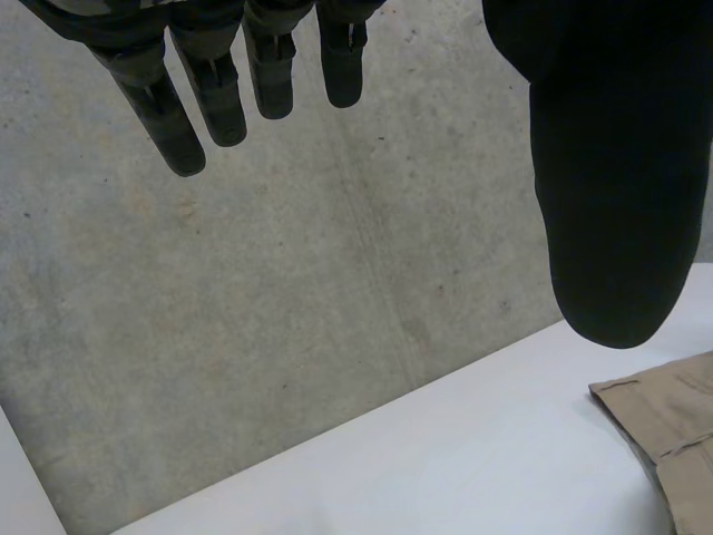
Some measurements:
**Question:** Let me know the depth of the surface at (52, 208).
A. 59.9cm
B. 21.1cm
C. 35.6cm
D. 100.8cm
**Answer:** A

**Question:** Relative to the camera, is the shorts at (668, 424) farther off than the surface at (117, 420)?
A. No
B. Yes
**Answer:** A

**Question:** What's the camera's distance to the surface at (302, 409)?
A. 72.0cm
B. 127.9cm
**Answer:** A

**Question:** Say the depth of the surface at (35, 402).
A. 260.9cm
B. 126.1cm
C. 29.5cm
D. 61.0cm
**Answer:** D

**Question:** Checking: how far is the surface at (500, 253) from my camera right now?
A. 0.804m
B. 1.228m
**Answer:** A

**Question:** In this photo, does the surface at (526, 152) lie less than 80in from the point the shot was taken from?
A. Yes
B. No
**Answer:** A

